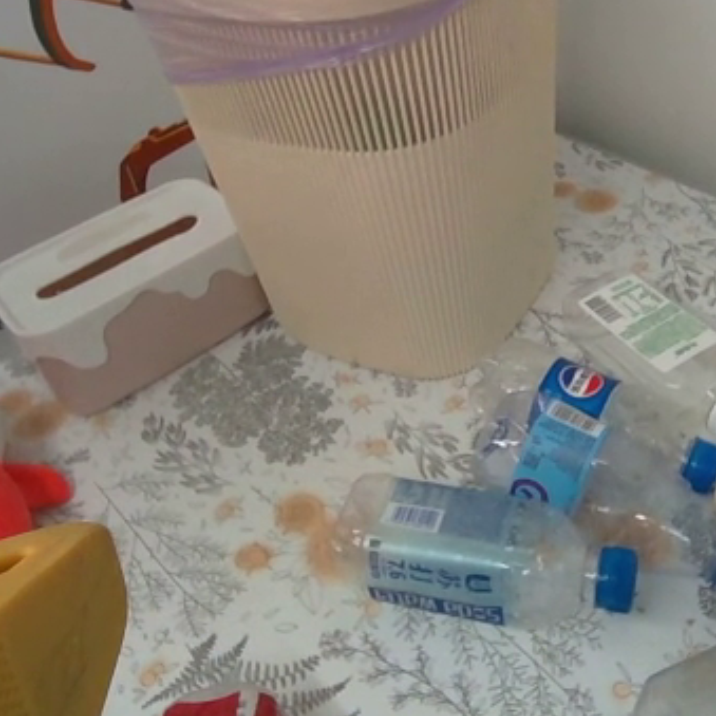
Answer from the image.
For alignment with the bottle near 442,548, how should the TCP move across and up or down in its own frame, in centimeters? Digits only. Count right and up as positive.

(-1.2, -25.3)

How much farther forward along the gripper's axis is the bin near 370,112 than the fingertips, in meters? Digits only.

0.392

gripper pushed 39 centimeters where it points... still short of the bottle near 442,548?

Nope

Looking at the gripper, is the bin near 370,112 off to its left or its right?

left

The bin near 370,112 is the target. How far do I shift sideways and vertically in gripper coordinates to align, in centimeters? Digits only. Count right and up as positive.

(-5.4, -6.2)

